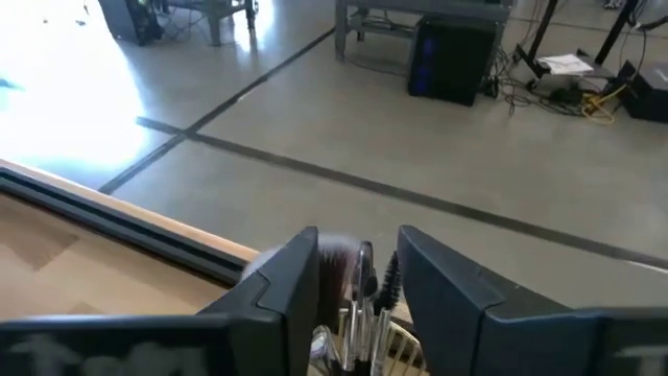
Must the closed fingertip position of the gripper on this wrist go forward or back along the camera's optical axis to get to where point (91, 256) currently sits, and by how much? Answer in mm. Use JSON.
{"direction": "forward", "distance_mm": 174}

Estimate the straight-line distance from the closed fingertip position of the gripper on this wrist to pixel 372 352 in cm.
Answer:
4.6

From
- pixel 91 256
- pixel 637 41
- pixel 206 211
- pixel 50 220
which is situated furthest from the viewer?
pixel 637 41

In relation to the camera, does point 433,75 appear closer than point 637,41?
Yes

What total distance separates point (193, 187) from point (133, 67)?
170.1 centimetres

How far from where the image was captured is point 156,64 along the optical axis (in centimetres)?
274.3

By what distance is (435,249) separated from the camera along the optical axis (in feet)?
0.28

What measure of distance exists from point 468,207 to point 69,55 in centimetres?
335.0

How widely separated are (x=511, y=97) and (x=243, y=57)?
212.5 centimetres

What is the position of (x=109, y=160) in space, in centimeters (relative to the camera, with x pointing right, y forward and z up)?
(-117.4, 176.9, 12.6)

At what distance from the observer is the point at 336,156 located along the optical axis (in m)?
1.83

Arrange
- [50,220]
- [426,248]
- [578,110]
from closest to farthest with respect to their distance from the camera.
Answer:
[426,248] → [50,220] → [578,110]

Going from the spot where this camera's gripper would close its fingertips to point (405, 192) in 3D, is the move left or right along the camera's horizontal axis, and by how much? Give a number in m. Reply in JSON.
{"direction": "right", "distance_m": 0.339}

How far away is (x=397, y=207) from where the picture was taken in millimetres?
1548

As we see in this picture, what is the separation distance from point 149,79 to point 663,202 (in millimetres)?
3209

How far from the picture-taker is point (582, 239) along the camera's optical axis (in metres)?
1.44

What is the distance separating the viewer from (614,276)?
1299 millimetres

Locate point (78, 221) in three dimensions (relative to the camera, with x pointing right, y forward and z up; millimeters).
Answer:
(-234, 310, -35)

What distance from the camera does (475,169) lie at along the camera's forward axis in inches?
70.07

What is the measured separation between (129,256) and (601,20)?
5156 mm

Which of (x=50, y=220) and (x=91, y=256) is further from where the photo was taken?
(x=50, y=220)

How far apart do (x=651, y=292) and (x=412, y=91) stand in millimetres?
1731

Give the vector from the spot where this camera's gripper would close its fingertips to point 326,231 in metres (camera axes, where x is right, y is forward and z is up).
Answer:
(-0.036, 1.316, -0.178)

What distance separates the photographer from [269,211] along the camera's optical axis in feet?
4.93

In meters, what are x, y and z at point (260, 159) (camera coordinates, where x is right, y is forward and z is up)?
(-0.379, 1.792, 0.132)

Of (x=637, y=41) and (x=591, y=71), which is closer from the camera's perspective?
(x=591, y=71)

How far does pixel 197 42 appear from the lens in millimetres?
3129
